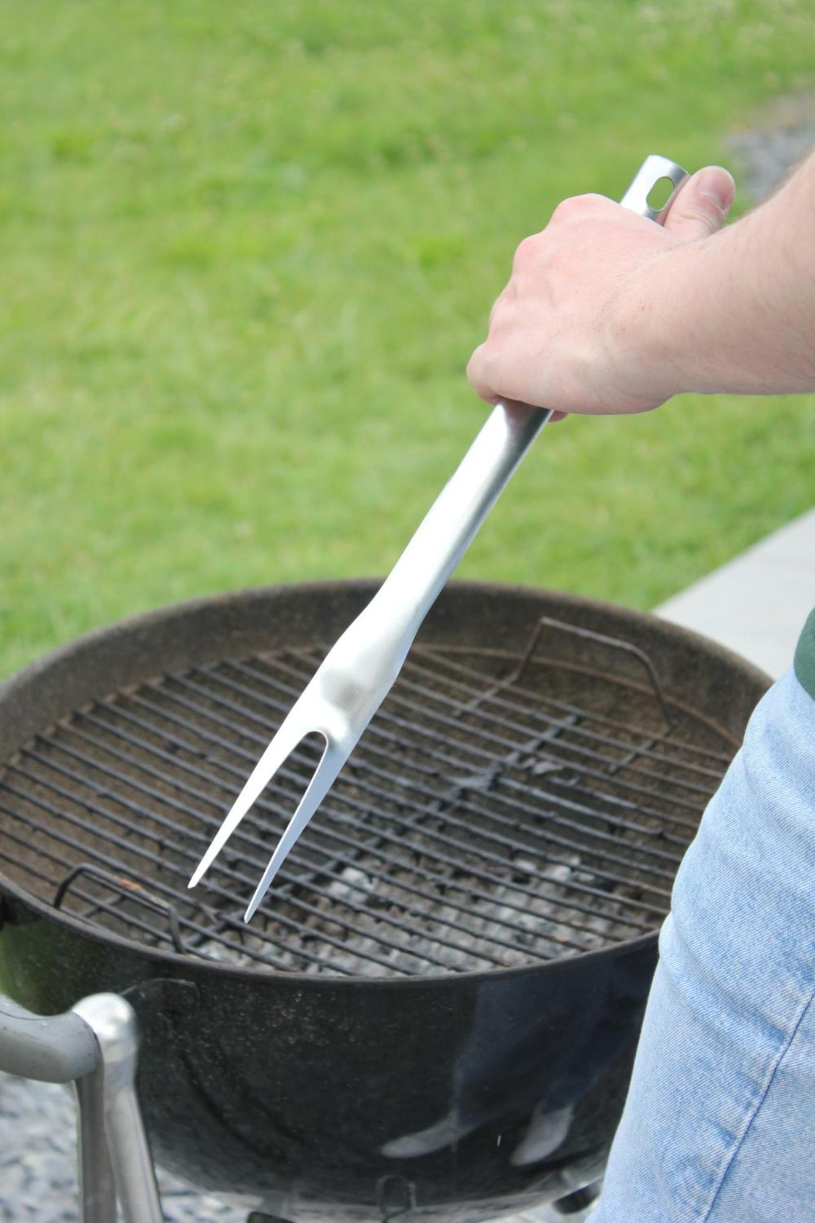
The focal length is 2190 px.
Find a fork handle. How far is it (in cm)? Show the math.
Location: (483, 471)
Edge pixels: (392, 639), (667, 159)
Size in the image = sqrt((667 - 392)^2 + (639 - 159)^2) = 553 px
True size: about 28.3 cm
Distance = focal length * true size / size in the image = 2190 * 28.3 / 553 = 112.1 cm
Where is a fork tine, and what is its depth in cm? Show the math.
Location: (300, 819)
Edge pixels: (244, 920), (339, 747)
Size in the image = sqrt((339 - 244)^2 + (920 - 747)^2) = 197 px
True size: about 9.7 cm
Distance = focal length * true size / size in the image = 2190 * 9.7 / 197 = 107.8 cm
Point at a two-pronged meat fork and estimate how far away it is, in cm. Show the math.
Location: (404, 597)
Edge pixels: (190, 884), (673, 162)
Size in the image = sqrt((673 - 190)^2 + (884 - 162)^2) = 869 px
True size: about 43.3 cm
Distance = focal length * true size / size in the image = 2190 * 43.3 / 869 = 109.1 cm
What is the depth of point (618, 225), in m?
1.141
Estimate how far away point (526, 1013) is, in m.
1.256
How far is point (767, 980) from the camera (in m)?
0.972
